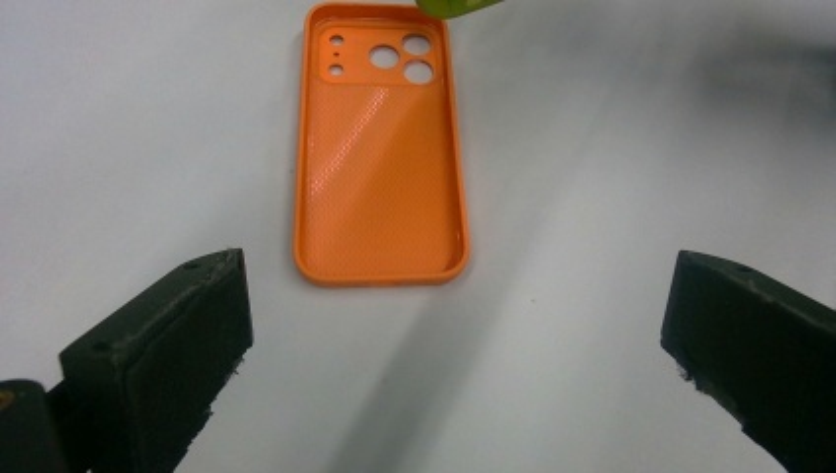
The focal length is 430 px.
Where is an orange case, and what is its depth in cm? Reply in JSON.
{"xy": [381, 160], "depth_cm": 20.6}
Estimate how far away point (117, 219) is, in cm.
18.5
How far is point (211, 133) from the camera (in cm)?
20.5
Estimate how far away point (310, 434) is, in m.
0.16
